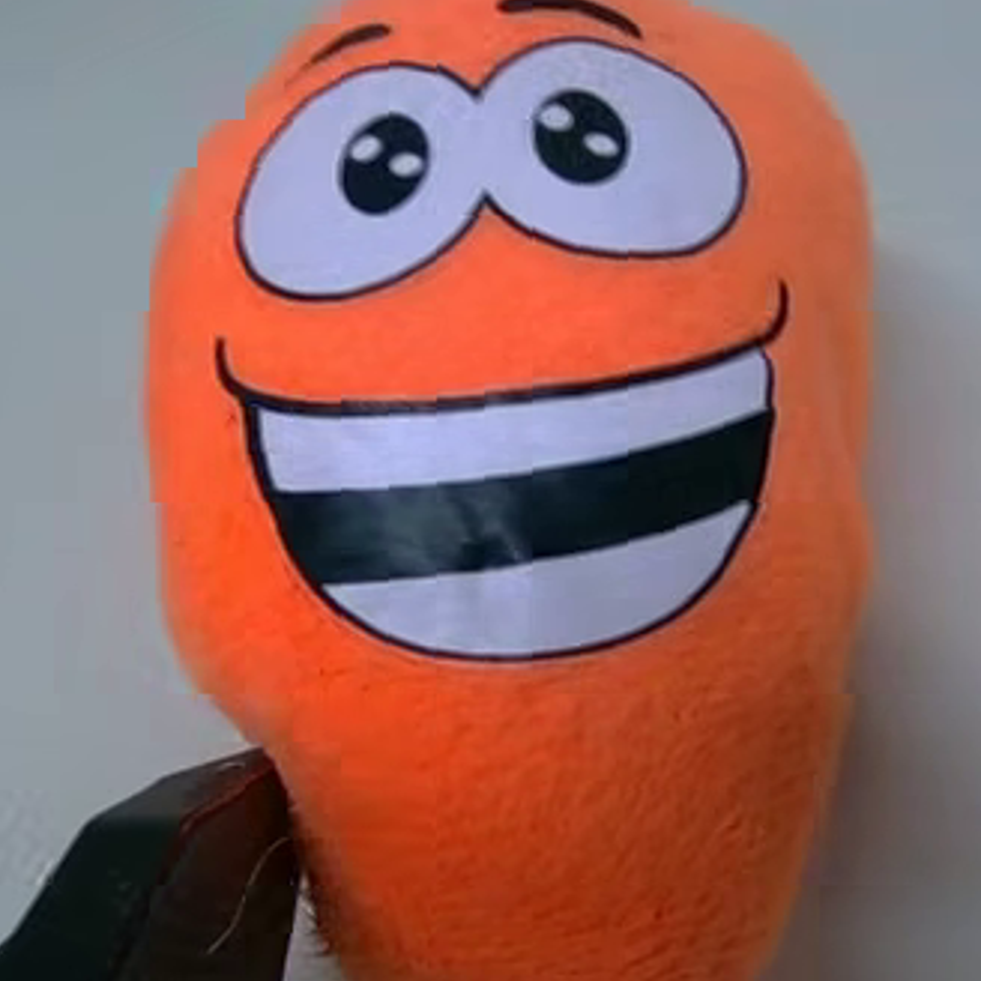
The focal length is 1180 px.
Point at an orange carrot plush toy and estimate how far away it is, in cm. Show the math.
Location: (512, 348)
Edge pixels: (160, 508), (862, 508)
Size in the image = 862 − 160 = 702 px
Physical size ≈ 5.8 cm
Distance = focal length × physical size ÷ size in the image = 1180 × 5.8 ÷ 702 = 9.7 cm
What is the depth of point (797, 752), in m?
0.092
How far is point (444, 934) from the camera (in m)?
0.089
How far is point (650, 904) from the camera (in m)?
0.088
